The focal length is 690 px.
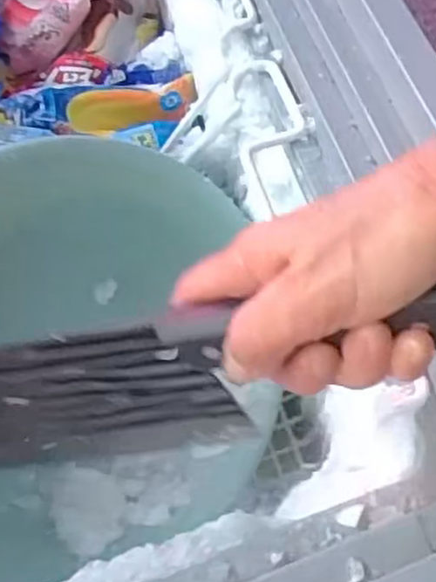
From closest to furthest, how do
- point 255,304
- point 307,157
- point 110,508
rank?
point 255,304, point 307,157, point 110,508

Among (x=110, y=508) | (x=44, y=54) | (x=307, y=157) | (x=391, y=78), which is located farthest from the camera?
(x=44, y=54)

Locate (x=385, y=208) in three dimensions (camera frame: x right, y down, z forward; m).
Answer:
(0.056, -0.028, 0.226)

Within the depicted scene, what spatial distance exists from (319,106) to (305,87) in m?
0.018

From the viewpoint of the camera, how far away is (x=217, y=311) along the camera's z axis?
272 mm

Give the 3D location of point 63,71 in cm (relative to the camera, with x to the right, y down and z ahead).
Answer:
(-13.1, -18.8, 59.5)

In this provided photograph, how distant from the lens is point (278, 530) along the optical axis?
0.319 metres

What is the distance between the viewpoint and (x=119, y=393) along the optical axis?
321 mm

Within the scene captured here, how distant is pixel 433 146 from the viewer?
9.26 inches

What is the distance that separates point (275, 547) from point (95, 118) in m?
0.368

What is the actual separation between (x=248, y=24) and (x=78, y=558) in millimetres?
374

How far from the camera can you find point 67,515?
520mm

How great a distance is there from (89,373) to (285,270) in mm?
117

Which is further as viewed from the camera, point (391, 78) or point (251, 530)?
point (391, 78)

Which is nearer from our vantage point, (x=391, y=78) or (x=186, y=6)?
(x=391, y=78)

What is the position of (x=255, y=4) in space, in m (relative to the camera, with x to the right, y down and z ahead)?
(0.025, -0.192, 0.449)

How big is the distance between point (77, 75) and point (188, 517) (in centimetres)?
36.7

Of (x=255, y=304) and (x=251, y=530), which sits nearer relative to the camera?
(x=255, y=304)

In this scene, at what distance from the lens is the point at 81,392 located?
1.060 ft

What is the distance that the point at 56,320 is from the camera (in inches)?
21.28

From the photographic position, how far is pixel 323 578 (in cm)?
28.9

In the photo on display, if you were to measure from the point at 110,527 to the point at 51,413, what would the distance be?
0.208m

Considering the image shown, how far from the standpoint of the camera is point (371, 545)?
294 mm
